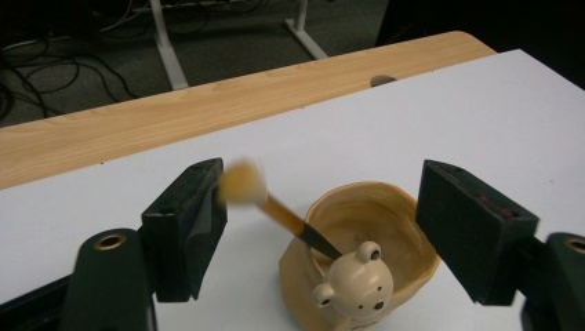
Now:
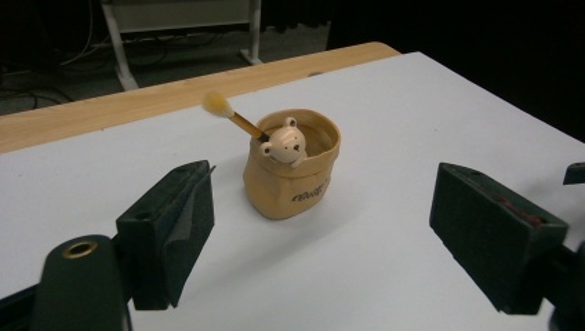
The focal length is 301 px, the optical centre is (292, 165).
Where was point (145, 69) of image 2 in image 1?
[185, 38]
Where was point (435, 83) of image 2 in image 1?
[546, 101]
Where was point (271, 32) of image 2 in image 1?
[319, 0]
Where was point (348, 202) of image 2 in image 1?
[427, 307]
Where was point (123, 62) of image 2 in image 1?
[163, 32]
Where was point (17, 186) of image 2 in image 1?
out of view
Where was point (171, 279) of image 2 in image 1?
on the gripper
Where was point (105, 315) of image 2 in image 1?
on the gripper
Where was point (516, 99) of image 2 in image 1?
out of view
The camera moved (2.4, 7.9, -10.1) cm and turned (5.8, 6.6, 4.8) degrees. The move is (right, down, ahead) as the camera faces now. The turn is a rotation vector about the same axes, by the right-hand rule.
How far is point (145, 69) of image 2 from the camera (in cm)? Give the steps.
In image 1: (185, 38)
Lens distortion: small
With the camera's turn undone = (185, 38) rotated by (-5.8, -6.6, -4.8) degrees = (139, 78)
Shift in y = 78 − 69 = 9 px, too small to triangulate
Depth by eye ≈ 163.5 cm
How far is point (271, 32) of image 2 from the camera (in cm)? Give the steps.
In image 1: (319, 0)
Lens distortion: small
With the camera's turn undone = (319, 0) rotated by (-5.8, -6.6, -4.8) degrees = (272, 38)
Shift in y = 38 − 32 = 6 px, too small to triangulate
Depth by eye ≈ 223.7 cm
